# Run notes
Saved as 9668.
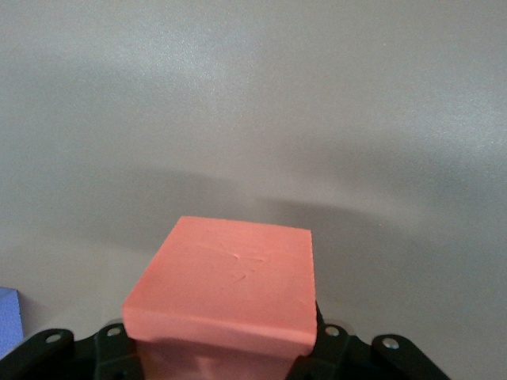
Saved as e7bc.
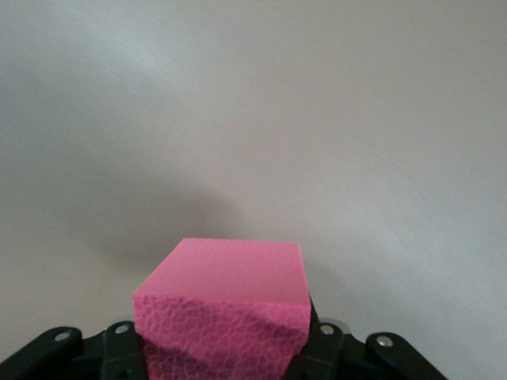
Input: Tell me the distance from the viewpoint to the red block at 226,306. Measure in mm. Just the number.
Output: 101
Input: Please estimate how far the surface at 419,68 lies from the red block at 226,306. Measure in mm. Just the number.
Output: 221
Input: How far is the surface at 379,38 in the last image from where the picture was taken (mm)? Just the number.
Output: 221
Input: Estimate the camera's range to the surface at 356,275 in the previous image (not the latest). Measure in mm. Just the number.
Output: 253
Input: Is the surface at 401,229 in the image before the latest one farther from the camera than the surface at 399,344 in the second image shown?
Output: yes
